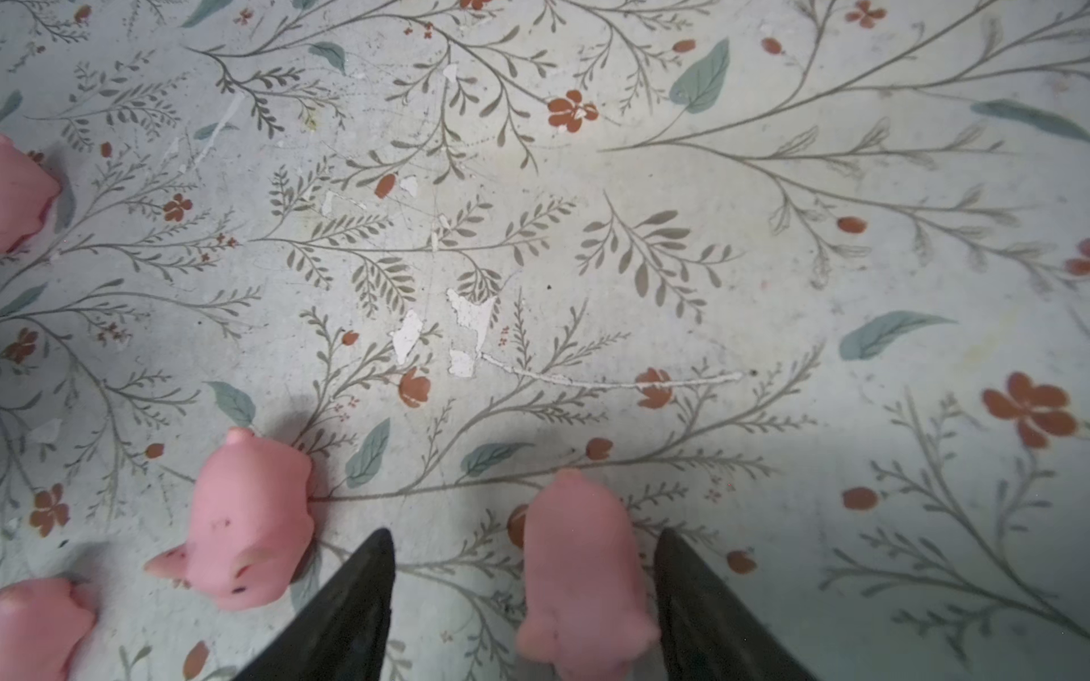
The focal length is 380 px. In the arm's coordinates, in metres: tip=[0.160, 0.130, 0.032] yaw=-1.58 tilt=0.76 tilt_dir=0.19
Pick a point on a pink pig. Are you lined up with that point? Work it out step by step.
Pink pig: at (251, 523)
Where the gripper would land if it went straight down: (523, 546)
Error right in the image ≈ -0.080 m
Error up in the image ≈ 0.003 m
Image right, in the arm's axes = (cos(yaw), sin(yaw)) = (cos(-1.58), sin(-1.58)) = (-0.009, -1.000)
Image up, in the arm's axes = (-sin(yaw), cos(yaw)) = (1.000, -0.009)
Move = error right × image right + error up × image up = -0.080 × (-0.009, -1.000) + 0.003 × (1.000, -0.009) = (0.004, 0.080) m
Goal = tip + move = (0.160, 0.130) + (0.004, 0.080) = (0.164, 0.210) m
Distance to move = √(0.004² + 0.080²) = 0.080 m
Lined up (within 0.02 m)? 0.080 ≥ 0.02, so no
